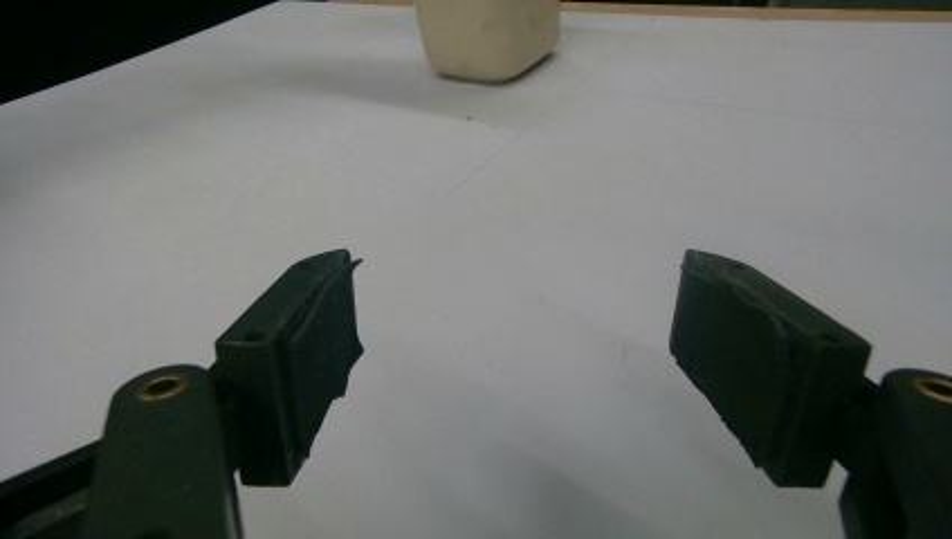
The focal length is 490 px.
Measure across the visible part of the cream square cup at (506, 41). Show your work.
Real size ~ 9.5 cm
Opposite edges: (423, 41), (557, 41)
Size in the image = 557 - 423 = 134 px
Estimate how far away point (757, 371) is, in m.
0.078
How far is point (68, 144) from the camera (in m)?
0.365
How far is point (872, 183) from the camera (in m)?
0.201
